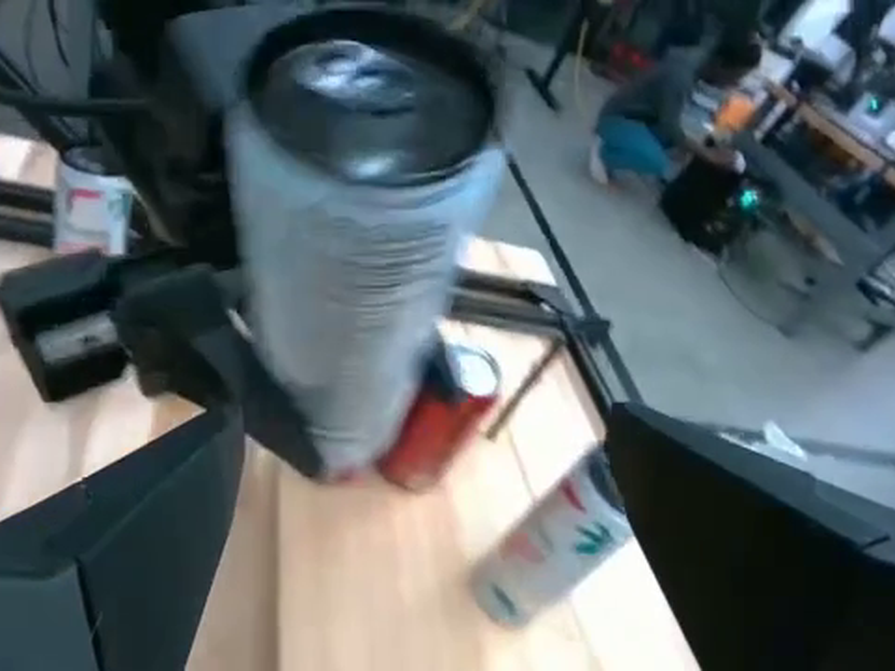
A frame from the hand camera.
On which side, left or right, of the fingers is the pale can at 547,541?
Right.
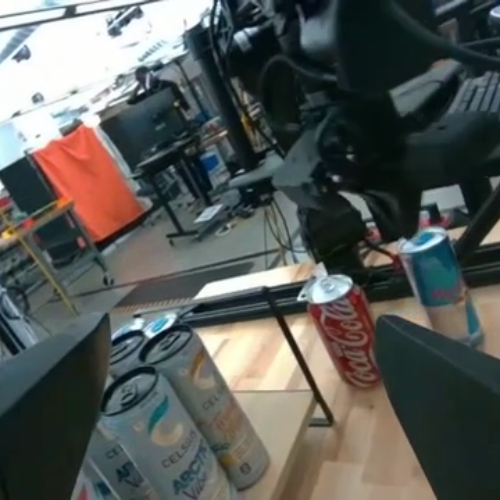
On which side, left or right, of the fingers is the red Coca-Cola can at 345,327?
Right.
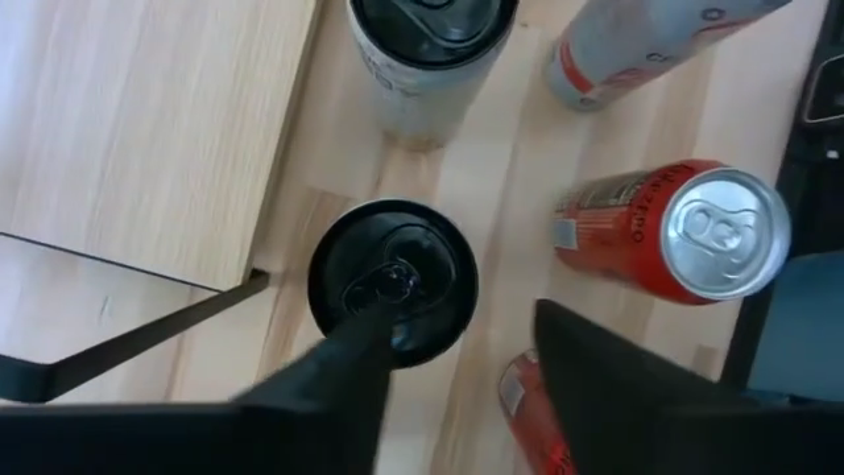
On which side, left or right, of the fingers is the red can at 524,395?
Right.
